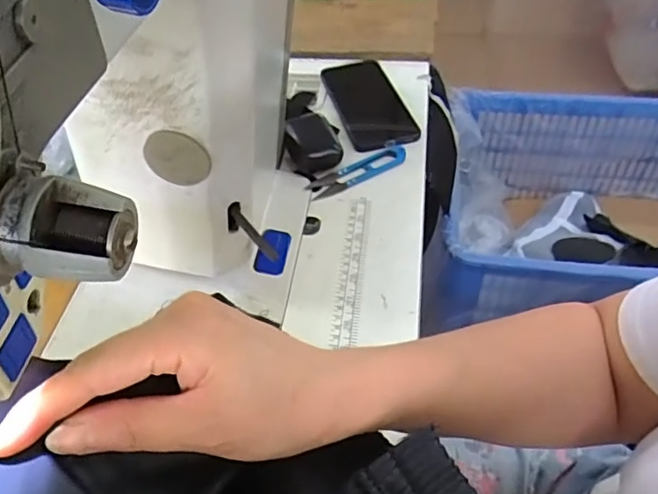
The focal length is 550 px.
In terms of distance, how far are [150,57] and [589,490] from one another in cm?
50.9

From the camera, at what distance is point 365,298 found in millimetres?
487

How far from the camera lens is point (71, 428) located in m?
0.206

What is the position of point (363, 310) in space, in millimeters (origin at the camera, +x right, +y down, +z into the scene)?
(30, 55, 476)

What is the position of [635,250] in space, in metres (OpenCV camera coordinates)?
(0.524, 0.006, 0.952)

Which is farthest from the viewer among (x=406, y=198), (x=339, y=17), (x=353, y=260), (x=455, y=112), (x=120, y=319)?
(x=455, y=112)

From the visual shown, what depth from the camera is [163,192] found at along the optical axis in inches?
16.13

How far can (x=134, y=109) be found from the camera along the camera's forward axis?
0.354 m

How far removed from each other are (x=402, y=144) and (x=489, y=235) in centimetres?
53.6

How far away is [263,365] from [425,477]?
8.3 centimetres

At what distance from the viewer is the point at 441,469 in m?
0.228

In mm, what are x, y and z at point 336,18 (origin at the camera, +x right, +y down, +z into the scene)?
(12, -348, 847)

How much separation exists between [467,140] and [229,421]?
3.214 ft

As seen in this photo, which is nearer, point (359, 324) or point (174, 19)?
point (174, 19)

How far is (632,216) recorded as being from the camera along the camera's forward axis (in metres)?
1.171

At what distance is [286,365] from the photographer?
0.733 ft

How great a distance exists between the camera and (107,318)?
44.1 cm

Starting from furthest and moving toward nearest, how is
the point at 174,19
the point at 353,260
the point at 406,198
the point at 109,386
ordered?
the point at 406,198 > the point at 353,260 > the point at 174,19 > the point at 109,386

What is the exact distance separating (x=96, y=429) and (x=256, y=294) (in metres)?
0.274

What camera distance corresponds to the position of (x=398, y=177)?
0.600 meters

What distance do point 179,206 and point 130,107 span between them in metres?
0.091

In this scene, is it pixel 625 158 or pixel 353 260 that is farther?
pixel 625 158

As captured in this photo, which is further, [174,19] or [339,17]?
[339,17]
